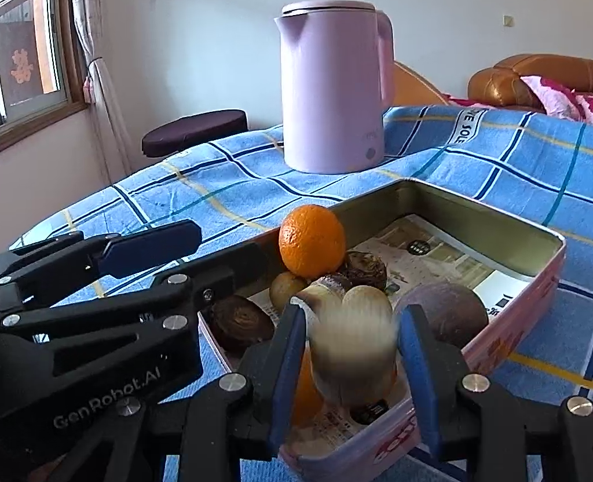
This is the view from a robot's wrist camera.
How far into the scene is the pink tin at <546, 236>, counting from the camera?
~184mm.
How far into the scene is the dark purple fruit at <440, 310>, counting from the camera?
~150mm.
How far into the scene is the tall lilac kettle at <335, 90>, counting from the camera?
~387mm.
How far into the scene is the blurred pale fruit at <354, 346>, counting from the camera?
~113mm.
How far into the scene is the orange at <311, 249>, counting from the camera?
~210mm.
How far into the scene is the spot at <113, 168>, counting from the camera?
~1895mm.
